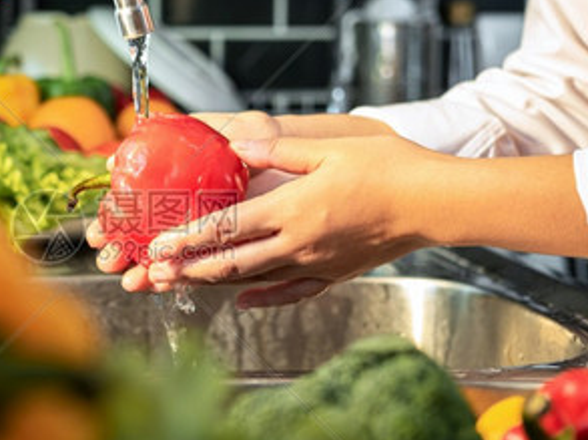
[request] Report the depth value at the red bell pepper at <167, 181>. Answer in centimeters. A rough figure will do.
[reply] It's 98 centimeters away.
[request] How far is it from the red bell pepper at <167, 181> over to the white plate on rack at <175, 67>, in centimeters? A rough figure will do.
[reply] Roughly 72 centimeters.
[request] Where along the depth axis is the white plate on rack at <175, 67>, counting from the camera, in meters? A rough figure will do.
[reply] 1.69 meters.
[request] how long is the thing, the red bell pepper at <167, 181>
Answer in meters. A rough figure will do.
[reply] Roughly 0.08 meters at its longest.
